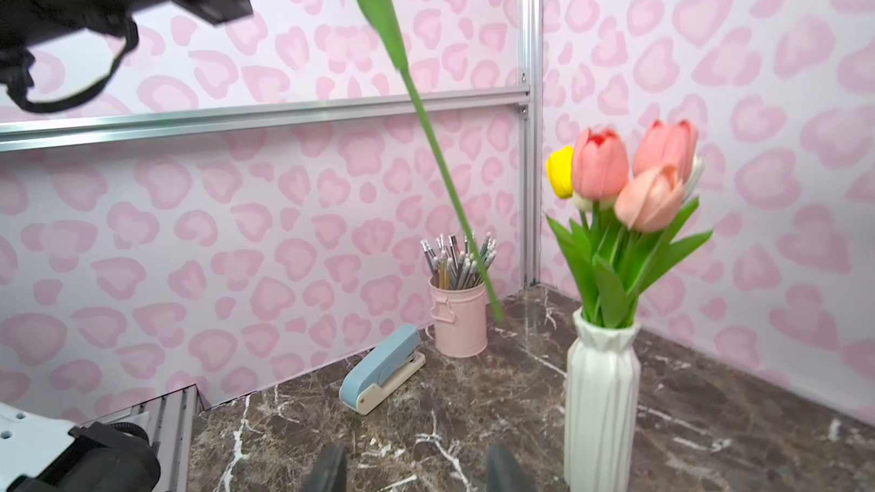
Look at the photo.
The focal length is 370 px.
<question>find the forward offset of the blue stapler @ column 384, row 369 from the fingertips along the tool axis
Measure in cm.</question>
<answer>About 34.1 centimeters.</answer>
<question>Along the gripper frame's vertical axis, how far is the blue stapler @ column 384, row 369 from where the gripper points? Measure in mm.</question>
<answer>286 millimeters down.</answer>
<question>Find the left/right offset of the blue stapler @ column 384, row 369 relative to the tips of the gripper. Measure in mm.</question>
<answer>45 millimeters left.</answer>
